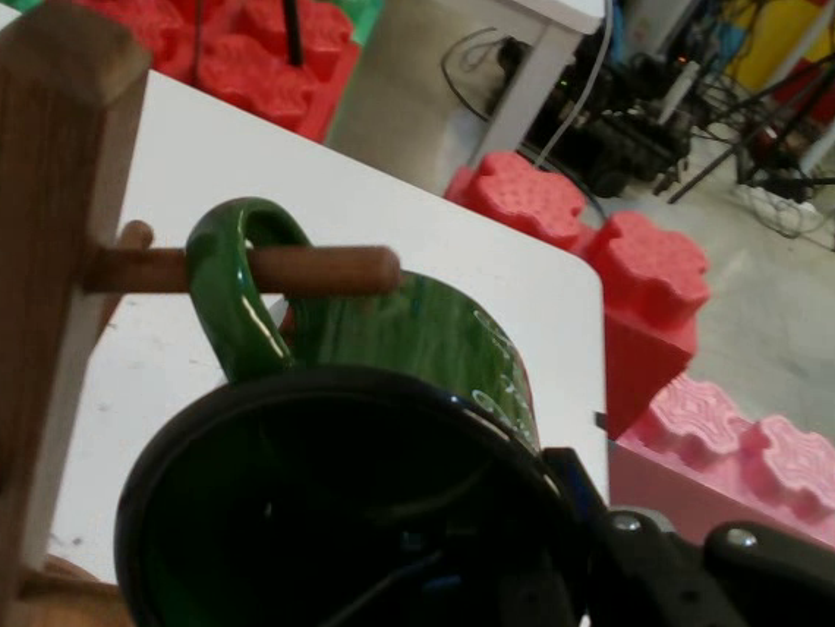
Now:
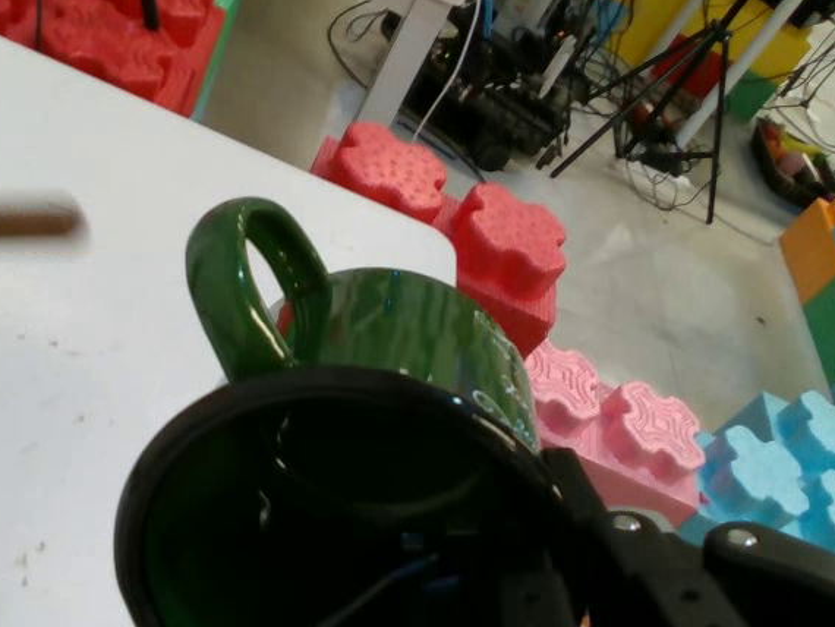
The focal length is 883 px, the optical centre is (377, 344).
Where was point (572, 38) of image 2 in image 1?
[693, 64]
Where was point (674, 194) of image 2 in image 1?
[799, 221]
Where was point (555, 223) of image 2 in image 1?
[697, 251]
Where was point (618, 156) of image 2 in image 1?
[740, 182]
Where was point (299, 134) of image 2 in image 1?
[416, 161]
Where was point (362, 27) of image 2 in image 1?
[477, 57]
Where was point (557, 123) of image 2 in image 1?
[677, 149]
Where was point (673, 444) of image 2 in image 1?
[816, 482]
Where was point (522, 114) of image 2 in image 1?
[641, 141]
